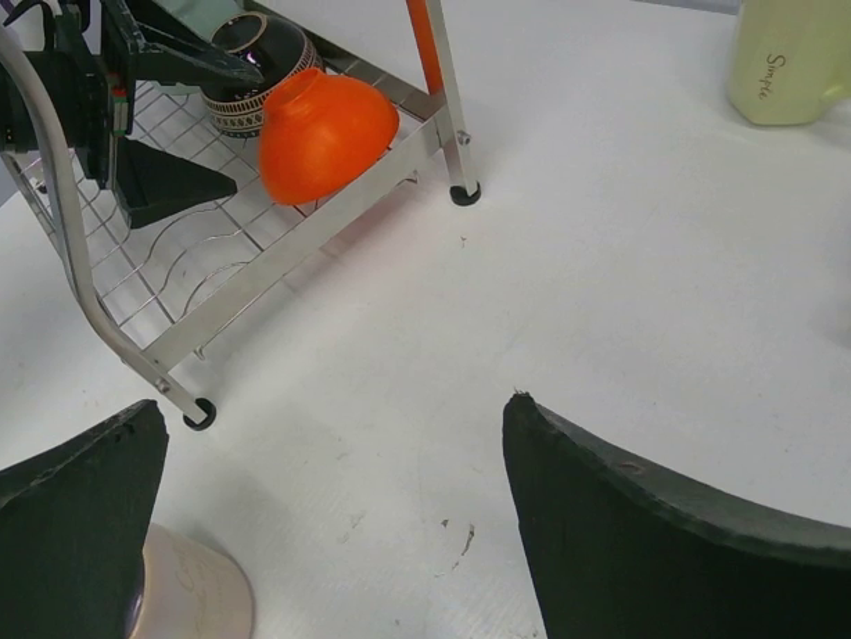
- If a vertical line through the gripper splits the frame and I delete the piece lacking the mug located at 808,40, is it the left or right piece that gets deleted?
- left
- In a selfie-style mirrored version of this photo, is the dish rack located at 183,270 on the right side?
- yes
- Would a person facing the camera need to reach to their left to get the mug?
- yes
